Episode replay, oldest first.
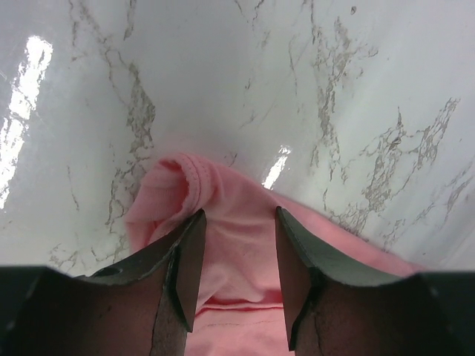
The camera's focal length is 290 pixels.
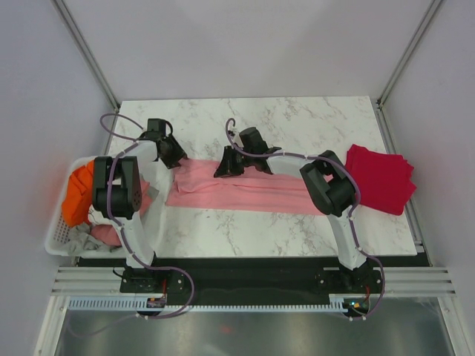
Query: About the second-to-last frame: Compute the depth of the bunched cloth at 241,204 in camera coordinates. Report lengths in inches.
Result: 5.8
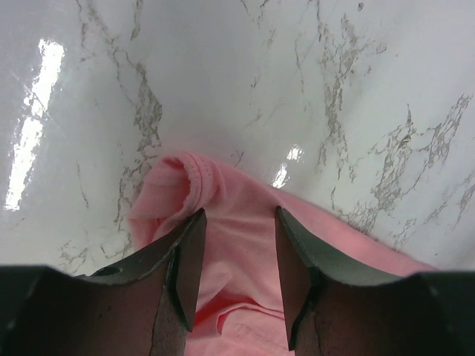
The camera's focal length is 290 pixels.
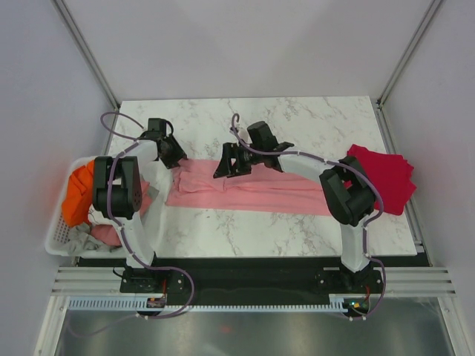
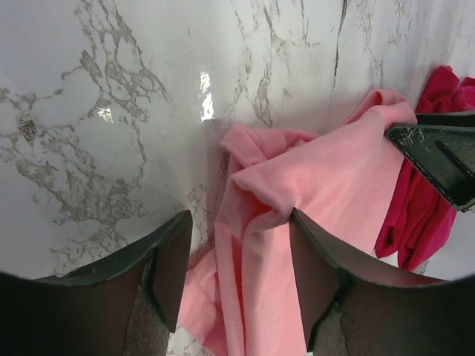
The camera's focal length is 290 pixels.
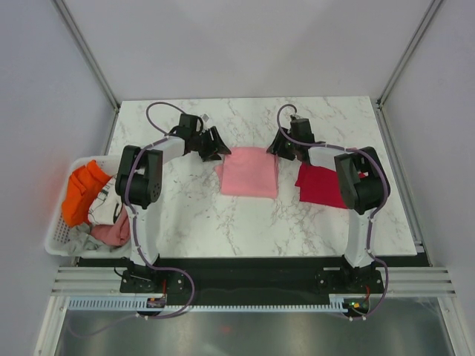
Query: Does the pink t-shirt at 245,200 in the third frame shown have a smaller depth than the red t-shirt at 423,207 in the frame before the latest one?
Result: Yes
